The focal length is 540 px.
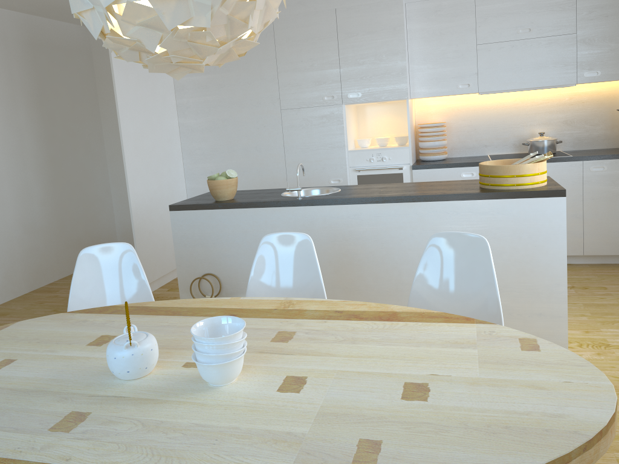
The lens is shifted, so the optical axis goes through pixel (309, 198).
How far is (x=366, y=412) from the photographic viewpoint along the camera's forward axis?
127cm

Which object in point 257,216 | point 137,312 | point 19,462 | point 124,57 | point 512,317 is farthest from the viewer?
point 257,216

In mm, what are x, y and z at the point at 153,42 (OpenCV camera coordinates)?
(-398, -398, 1369)

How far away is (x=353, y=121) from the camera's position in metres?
5.28

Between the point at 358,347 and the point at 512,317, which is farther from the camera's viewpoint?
the point at 512,317

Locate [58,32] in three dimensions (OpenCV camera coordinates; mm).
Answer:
(-2686, -1780, 5735)

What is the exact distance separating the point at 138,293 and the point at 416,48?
11.1 ft

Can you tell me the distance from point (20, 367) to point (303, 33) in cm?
391

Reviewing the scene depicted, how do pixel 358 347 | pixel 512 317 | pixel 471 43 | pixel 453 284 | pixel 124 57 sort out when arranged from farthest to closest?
pixel 471 43 > pixel 512 317 > pixel 453 284 > pixel 358 347 > pixel 124 57

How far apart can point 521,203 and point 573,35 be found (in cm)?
235

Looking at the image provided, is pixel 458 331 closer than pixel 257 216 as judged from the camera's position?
Yes

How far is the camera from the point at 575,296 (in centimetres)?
391

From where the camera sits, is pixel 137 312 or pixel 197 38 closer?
pixel 197 38

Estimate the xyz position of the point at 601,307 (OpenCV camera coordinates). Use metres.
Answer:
(2.00, 0.75, 3.65)

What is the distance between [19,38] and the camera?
522 cm

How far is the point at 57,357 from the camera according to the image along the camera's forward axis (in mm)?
1749

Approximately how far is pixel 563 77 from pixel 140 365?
4.31m

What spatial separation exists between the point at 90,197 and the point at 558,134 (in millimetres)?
4991

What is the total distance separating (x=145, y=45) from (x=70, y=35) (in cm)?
522

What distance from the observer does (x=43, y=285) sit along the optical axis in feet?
17.7

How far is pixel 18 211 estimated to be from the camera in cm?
513

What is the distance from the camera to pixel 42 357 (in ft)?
5.77

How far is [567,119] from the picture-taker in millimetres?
4965
